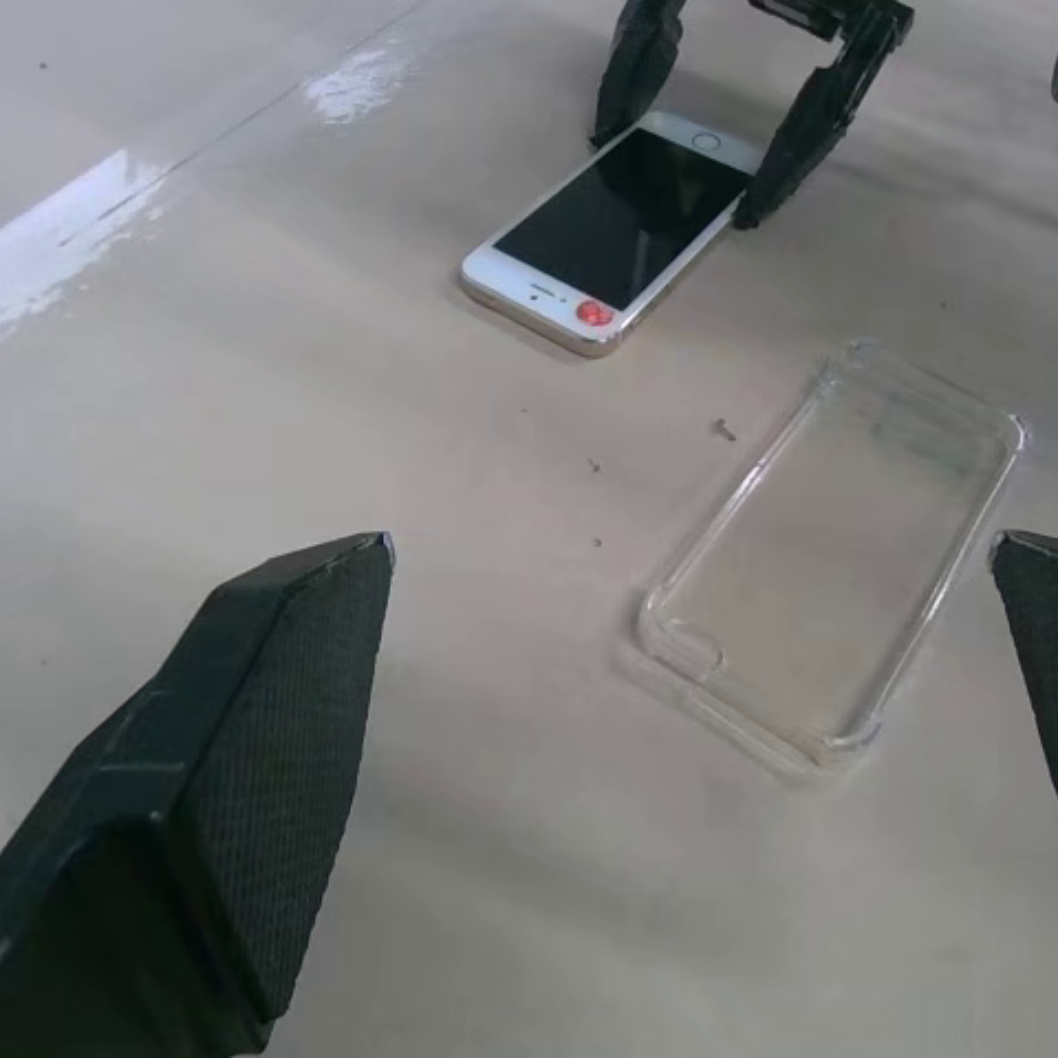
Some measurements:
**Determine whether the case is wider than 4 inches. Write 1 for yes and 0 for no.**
0

